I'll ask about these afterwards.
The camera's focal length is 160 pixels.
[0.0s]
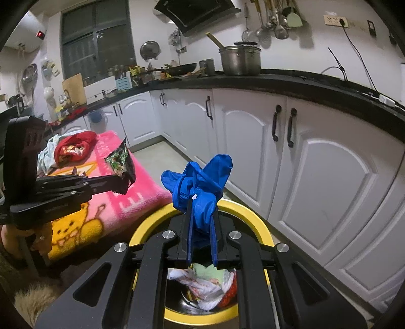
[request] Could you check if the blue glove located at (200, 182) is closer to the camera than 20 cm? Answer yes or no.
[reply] yes
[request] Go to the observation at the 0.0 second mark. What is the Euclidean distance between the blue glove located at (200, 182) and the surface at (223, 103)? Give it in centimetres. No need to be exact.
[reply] around 60 cm
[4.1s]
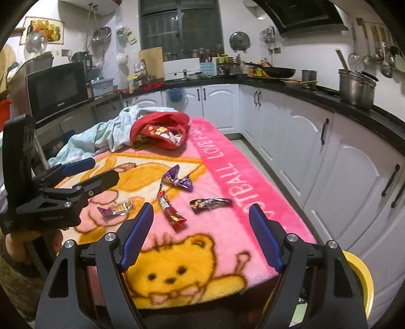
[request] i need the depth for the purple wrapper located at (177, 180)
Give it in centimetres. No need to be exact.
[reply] around 34 cm
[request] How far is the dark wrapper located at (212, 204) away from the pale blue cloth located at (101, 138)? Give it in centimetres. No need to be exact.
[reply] around 53 cm
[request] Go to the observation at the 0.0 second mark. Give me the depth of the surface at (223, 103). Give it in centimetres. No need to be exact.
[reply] around 65 cm
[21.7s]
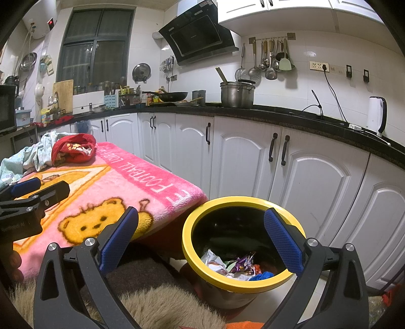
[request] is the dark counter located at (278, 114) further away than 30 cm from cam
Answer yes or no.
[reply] yes
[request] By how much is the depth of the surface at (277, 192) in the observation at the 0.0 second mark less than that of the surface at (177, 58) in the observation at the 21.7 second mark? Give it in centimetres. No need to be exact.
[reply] 101 cm
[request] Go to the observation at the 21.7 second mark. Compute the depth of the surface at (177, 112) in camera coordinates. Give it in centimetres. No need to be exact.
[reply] around 108 cm
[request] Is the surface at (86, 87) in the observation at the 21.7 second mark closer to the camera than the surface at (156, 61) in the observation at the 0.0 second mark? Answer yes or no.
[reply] yes
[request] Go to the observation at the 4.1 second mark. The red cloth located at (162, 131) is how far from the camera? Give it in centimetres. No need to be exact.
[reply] around 46 cm
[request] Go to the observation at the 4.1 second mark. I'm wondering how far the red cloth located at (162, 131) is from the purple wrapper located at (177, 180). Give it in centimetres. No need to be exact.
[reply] around 19 cm
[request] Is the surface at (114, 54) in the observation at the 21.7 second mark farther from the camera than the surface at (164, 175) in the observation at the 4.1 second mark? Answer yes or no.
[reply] yes
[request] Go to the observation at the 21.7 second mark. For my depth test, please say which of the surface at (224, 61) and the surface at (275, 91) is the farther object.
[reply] the surface at (224, 61)
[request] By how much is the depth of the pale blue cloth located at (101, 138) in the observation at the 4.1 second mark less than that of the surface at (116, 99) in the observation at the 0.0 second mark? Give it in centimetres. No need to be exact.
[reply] 88 cm
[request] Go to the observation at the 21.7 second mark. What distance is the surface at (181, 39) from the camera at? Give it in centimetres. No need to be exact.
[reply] around 131 cm
